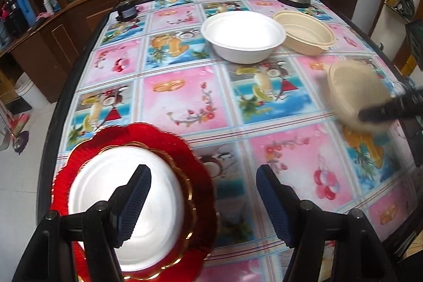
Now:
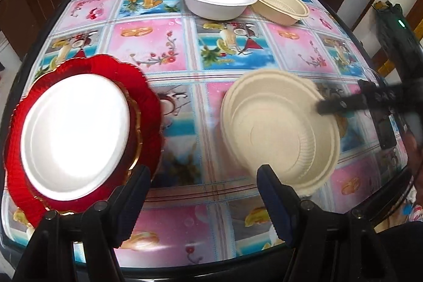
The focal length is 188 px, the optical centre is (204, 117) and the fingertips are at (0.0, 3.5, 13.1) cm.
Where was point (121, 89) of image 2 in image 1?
[165, 159]
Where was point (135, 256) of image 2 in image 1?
out of view
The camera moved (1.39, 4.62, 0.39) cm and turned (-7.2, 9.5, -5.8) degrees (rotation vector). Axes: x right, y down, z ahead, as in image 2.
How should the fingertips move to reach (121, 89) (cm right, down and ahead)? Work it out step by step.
Same point in image 1: (165, 159)
Lens distortion: too large to triangulate
Depth by eye ≈ 19.0 cm
Right of the camera ≈ -9.0 cm
Down from the camera ≈ -3.1 cm
Offset = (right, down, depth) − fingertips = (-9.0, -3.1, 19.0) − (0.0, 3.5, 13.1) = (-9.0, -6.6, 5.9) cm
Would closing now pinch that exact spot? no
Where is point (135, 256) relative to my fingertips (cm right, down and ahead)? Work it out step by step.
Same point in image 1: out of view, so can't triangulate
Depth by eye ≈ 14.0 cm
Right of the camera ≈ -6.9 cm
Down from the camera ≈ 13.8 cm
Offset = (right, down, depth) − fingertips = (-6.9, 13.8, 14.0) − (0.0, 3.5, 13.1) = (-6.9, 10.3, 0.9) cm
Would closing now pinch that exact spot? no
